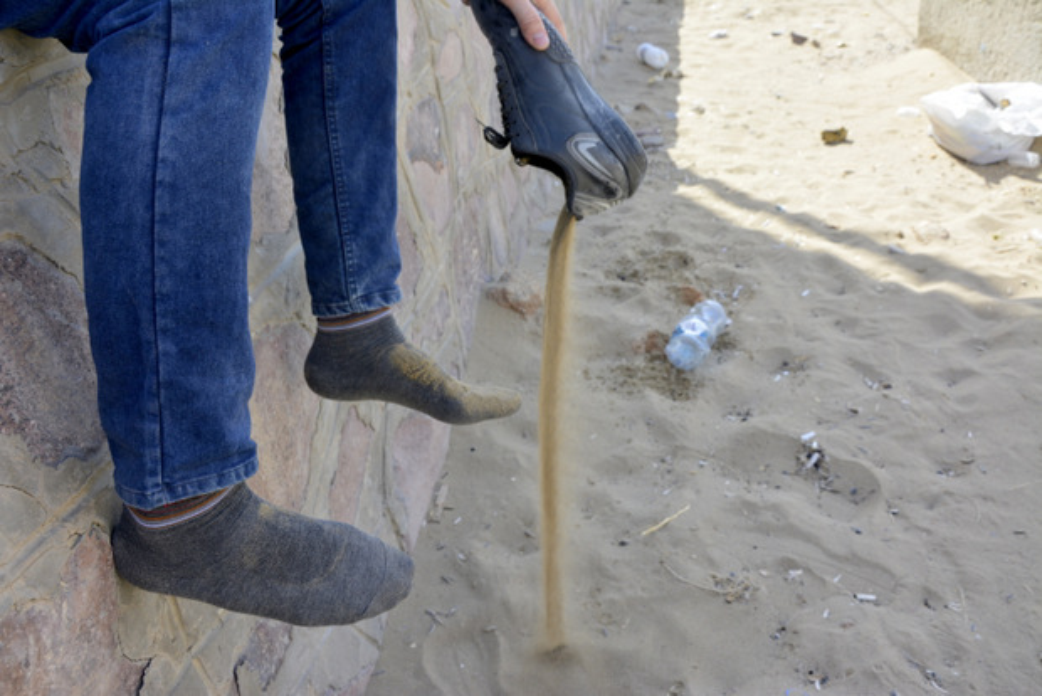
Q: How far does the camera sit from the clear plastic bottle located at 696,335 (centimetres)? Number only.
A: 231.0
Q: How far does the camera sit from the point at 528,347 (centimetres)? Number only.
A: 232.7
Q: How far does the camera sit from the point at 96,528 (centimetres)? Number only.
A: 125.1
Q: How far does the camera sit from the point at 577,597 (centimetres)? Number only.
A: 184.0
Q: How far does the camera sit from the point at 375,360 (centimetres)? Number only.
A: 149.6
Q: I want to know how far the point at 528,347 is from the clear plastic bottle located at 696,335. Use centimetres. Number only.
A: 30.9
